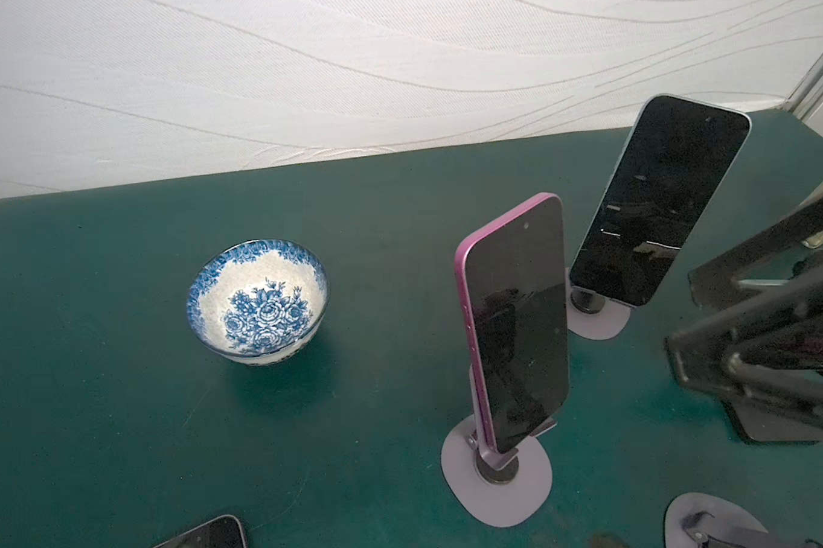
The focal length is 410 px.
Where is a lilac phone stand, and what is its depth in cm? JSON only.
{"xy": [501, 484], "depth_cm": 31.6}
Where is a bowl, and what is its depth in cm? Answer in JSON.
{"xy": [255, 306], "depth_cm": 38.9}
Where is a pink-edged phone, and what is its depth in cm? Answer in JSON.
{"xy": [509, 258], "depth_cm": 20.7}
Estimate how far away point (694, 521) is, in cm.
30.0
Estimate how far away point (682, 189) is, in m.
0.307
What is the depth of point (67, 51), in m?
0.402
